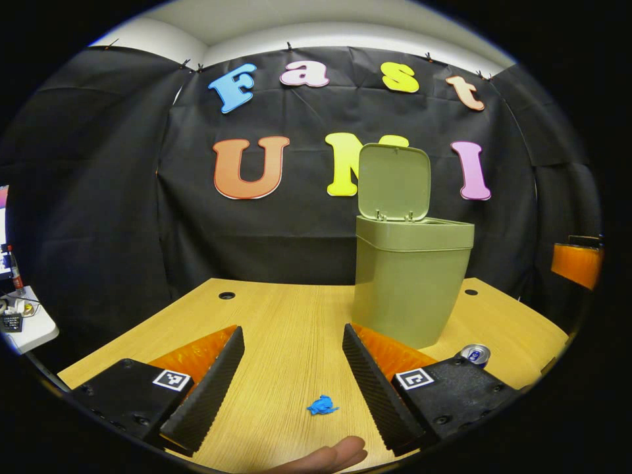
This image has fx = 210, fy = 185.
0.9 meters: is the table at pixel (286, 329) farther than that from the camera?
no
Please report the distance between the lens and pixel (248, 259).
75 centimeters
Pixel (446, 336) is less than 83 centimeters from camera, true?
yes
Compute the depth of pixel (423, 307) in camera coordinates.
29 centimeters
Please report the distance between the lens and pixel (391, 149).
40 centimeters
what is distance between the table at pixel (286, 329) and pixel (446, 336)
34 centimeters
